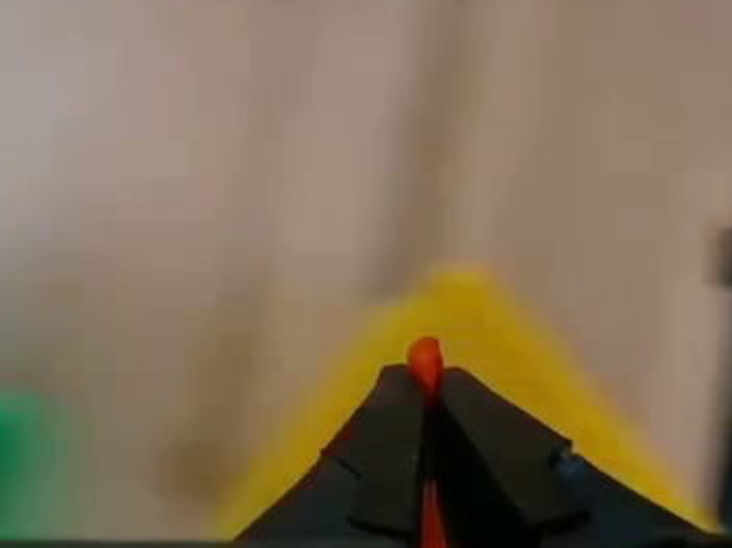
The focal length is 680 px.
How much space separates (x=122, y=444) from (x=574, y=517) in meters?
0.169

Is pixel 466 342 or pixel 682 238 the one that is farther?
pixel 682 238

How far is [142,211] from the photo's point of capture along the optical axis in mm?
199

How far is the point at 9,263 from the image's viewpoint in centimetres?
18.5

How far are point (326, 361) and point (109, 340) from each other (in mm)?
69

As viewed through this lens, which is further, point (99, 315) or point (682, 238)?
point (682, 238)

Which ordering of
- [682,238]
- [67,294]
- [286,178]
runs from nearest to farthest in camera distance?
[67,294] < [286,178] < [682,238]

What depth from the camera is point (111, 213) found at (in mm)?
195

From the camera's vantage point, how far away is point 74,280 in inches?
7.55

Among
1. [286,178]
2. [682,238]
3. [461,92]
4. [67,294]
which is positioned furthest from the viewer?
[682,238]

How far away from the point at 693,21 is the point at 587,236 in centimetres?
10.6

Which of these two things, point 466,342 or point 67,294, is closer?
point 67,294

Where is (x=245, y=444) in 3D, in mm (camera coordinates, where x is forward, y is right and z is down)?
(215, -39, 55)

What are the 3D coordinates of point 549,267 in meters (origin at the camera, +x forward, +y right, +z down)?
(0.261, 0.070, -0.002)

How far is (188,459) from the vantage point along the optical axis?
208 millimetres

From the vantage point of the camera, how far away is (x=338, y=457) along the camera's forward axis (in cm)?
7.3

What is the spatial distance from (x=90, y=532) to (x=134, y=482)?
1.9 cm

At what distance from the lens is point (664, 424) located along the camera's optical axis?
0.291 m

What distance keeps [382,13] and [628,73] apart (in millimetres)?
110

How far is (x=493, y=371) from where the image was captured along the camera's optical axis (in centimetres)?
25.2

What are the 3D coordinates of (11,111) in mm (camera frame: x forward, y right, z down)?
(184, -97, -44)

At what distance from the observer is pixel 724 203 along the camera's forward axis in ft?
0.982
